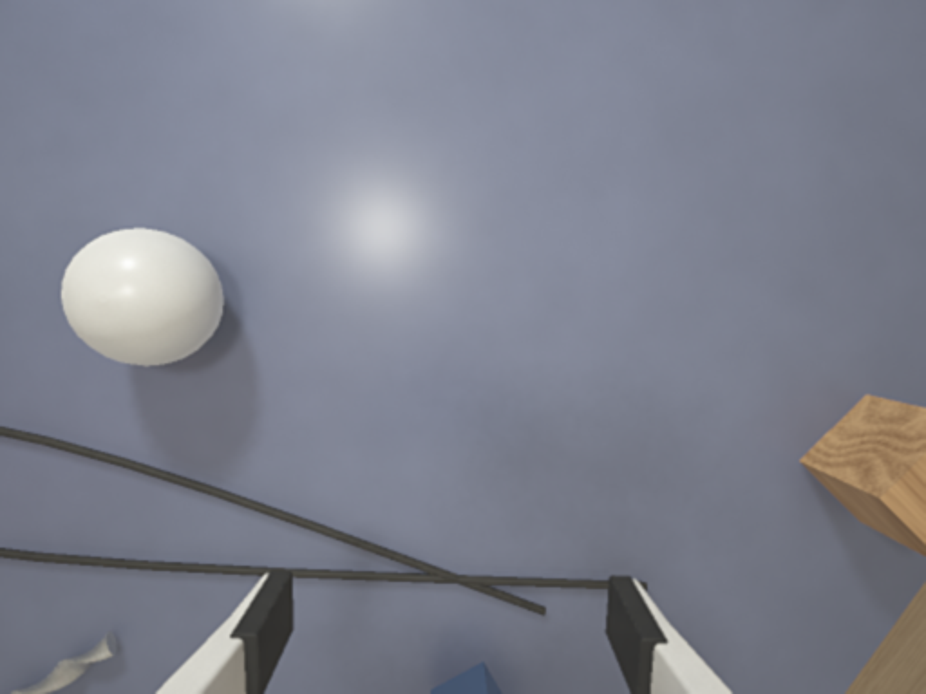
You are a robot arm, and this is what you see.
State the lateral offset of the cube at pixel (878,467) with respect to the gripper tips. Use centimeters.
Right 19.0 centimetres.
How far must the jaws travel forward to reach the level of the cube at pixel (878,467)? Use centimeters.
7.1 centimetres.
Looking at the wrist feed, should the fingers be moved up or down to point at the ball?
Up.
